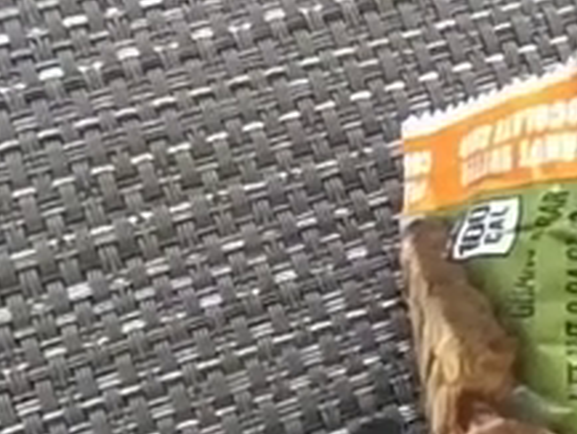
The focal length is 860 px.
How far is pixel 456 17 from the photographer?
128 mm

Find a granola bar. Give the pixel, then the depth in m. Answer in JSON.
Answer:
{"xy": [519, 328], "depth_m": 0.091}

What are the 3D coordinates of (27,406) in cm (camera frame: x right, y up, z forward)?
(-3.3, -2.5, 11.7)

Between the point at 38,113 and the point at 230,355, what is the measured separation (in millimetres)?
42

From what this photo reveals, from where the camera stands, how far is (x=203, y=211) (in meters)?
0.122

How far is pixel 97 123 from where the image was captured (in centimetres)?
12.5

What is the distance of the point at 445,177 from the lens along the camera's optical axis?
0.108 m

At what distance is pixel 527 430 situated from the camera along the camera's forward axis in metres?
0.089

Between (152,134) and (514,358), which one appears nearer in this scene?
(514,358)

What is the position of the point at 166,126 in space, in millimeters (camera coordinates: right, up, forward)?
(-16, 12, 125)

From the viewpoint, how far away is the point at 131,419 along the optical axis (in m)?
0.117

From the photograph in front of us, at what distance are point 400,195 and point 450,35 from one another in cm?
2.5

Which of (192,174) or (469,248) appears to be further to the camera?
(192,174)

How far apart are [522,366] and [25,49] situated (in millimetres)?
80

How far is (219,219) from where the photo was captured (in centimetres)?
12.2

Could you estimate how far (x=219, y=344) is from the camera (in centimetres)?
11.9

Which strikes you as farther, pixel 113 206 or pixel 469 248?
pixel 113 206
